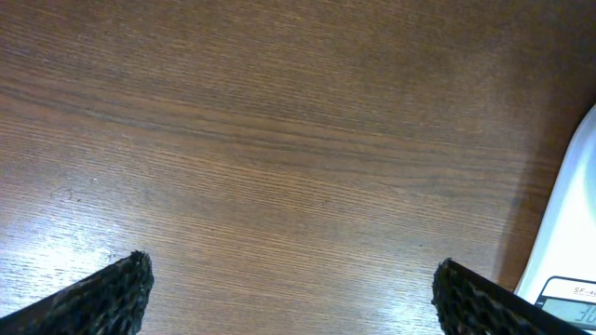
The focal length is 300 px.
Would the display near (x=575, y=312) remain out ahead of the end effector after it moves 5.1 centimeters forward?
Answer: yes
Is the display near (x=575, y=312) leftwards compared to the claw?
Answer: no
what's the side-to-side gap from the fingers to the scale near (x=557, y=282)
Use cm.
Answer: right by 18.4 centimeters
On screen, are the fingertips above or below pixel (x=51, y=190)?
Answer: below
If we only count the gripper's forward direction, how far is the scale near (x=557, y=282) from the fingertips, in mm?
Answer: 85 millimeters
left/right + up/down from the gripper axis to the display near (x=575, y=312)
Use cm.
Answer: right by 20.4 centimeters, down by 12.0 centimeters
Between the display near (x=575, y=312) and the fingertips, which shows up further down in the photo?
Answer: the display near (x=575, y=312)
